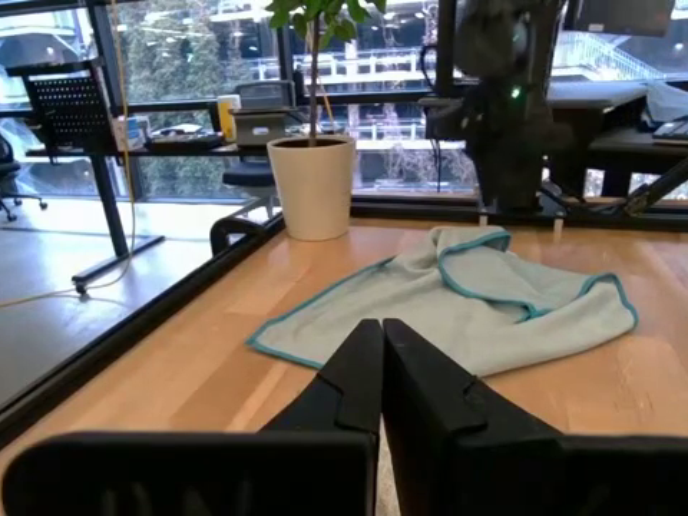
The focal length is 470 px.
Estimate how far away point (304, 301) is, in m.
0.49
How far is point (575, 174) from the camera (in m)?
1.01
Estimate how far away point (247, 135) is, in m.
1.95
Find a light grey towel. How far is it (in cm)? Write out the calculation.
Position in the image: (512, 313)
Opposite edges: (306, 301), (628, 301)
Span in the image = 628 − 306 = 322 px
Actual span ≈ 32.2 cm
Distance from the camera = focal length × actual span / span in the image = 470 × 32.2 / 322 = 47.0 cm
